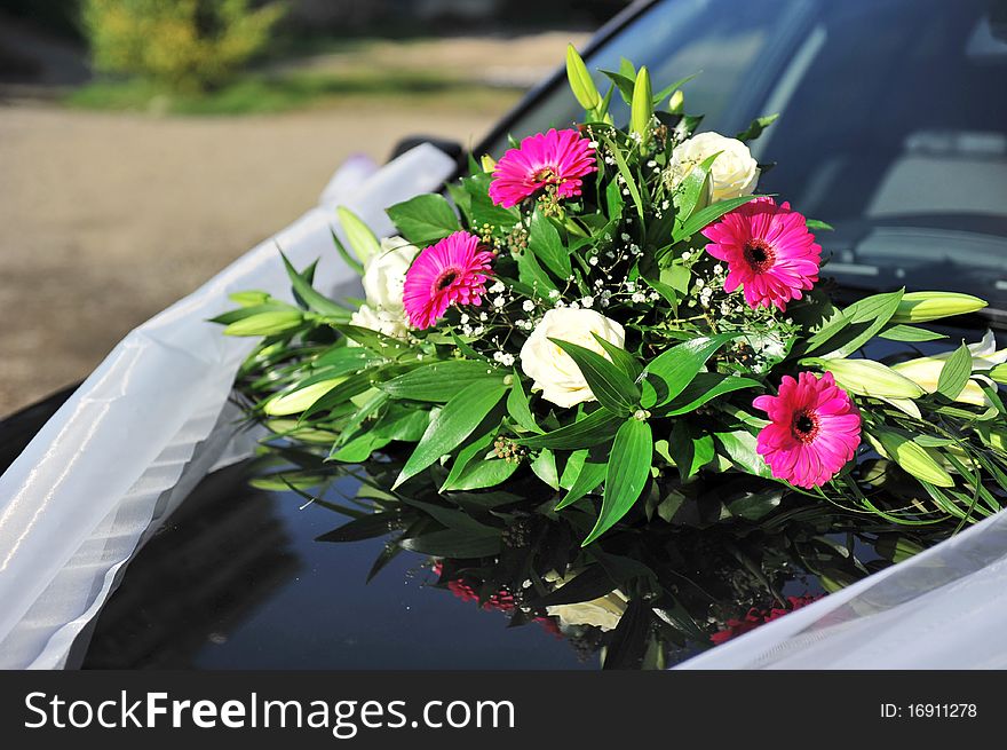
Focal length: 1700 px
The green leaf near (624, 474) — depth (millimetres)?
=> 1361
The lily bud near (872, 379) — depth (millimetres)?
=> 1390
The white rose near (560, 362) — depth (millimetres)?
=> 1382
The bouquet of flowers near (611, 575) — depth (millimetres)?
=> 1339
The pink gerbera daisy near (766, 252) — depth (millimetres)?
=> 1398
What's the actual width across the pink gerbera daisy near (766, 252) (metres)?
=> 0.09
